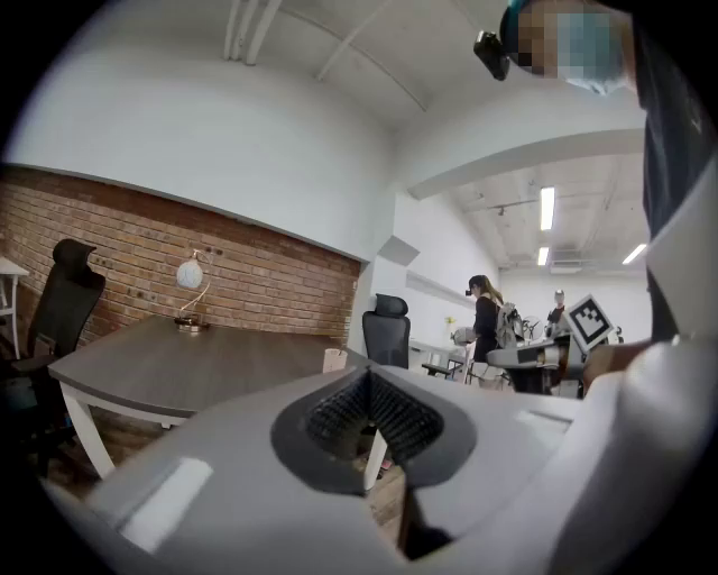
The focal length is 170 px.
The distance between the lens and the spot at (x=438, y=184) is 1.24 m.
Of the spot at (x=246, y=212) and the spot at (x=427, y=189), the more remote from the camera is the spot at (x=427, y=189).
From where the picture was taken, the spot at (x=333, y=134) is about 1.15 m away.
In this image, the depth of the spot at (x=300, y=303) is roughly 1.16 m.
